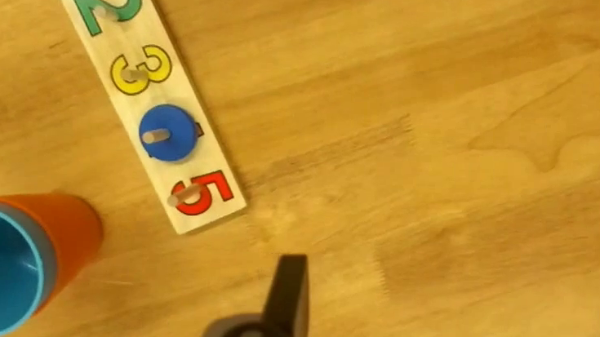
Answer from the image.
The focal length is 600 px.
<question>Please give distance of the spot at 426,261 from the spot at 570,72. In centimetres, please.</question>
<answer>around 16.6 cm</answer>
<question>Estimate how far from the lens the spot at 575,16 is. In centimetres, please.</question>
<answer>around 39.4 cm</answer>
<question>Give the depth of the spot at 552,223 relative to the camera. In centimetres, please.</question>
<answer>around 41.2 cm</answer>
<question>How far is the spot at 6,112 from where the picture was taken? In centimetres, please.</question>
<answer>around 44.7 cm</answer>
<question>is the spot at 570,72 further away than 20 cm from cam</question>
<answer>yes</answer>
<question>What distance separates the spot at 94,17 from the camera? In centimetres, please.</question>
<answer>around 42.3 cm</answer>
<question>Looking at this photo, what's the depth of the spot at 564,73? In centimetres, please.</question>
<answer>around 39.9 cm</answer>
